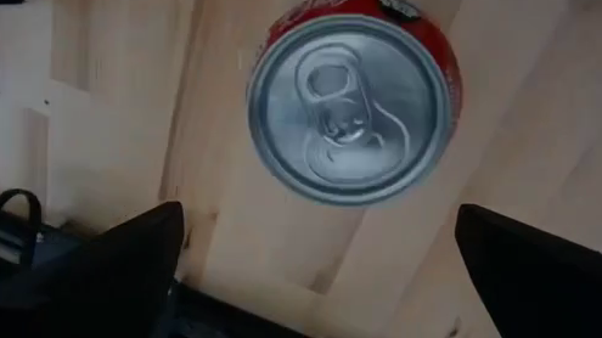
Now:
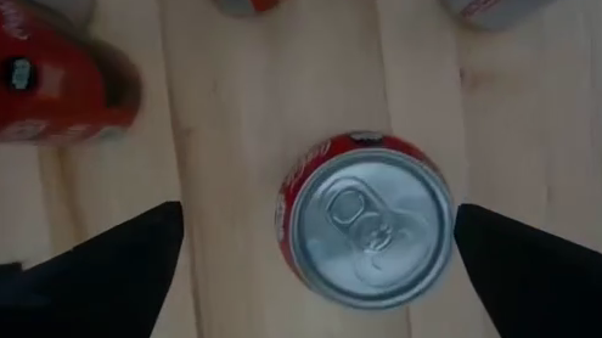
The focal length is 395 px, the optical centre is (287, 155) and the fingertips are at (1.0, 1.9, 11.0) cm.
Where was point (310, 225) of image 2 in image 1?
[279, 81]
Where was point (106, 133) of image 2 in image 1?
out of view
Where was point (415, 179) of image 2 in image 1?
[422, 84]
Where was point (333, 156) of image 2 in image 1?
[340, 13]
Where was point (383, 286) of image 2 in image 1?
[329, 180]
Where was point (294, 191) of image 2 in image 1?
[278, 35]
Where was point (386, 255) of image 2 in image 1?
[345, 152]
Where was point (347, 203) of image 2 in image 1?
[328, 78]
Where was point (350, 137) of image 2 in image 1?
[378, 0]
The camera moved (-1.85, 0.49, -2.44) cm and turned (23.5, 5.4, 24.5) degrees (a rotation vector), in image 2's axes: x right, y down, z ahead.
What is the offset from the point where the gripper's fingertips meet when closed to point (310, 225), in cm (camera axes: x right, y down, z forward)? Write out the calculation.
In image 1: (279, 81)
Lens distortion: small
Without the rotation = (279, 81) rotated by (-23.5, -5.4, -24.5) degrees = (246, 259)
Parallax in x = 246 − 310 = -64 px
Pixels from centre = 246 − 287 = -41 px
Depth = (focal length × move right − pixels from centre × move ahead) / parallax = (395 × (-1.85) − (-41) × (-2.44)) / (-64) = (-730.75 − 100.04) / (-64) = -830.79 / (-64) = 13.0 cm
Right of the camera = (x − centre x) × depth / focal length = (310 − 287) × 13.0 / 395 = 0.8 cm
Down from the camera = (y − centre y) × depth / focal length = (225 − 155) × 13.0 / 395 = 2.3 cm
Offset = (right, down, depth) − fingertips = (0.8, 2.3, 13.0) − (1.0, 1.9, 11.0) = (-0.2, 0.4, 2.0) cm
Is that point where the fingertips would close? no
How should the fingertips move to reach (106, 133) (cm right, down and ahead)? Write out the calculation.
In image 1: out of view, so can't triangulate
Depth by eye ≈ 23.2 cm
Right of the camera = (x − centre x) × depth / focal length = (106 − 287) × 23.2 / 395 = -10.6 cm
Down from the camera = (y − centre y) × depth / focal length = (133 − 155) × 23.2 / 395 = -1.3 cm
Offset = (right, down, depth) − fingertips = (-10.6, -1.3, 23.2) − (1.0, 1.9, 11.0) = (-11.6, -3.2, 12.2) cm
Is that point where the fingertips would close? no
